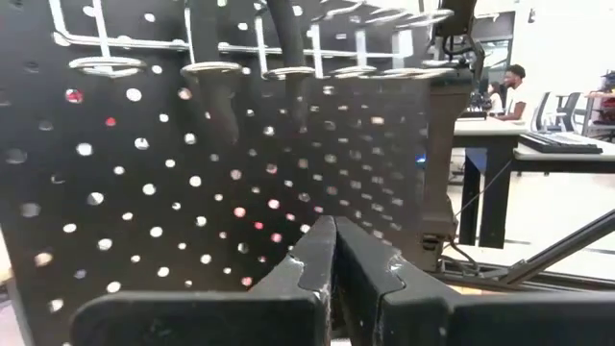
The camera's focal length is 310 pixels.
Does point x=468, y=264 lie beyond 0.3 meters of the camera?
Yes.
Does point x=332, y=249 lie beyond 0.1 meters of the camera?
No.
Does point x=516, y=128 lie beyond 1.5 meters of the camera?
No.
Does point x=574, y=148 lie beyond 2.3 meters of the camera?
No.
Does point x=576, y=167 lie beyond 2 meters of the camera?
No.
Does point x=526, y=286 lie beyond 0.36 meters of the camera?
Yes.
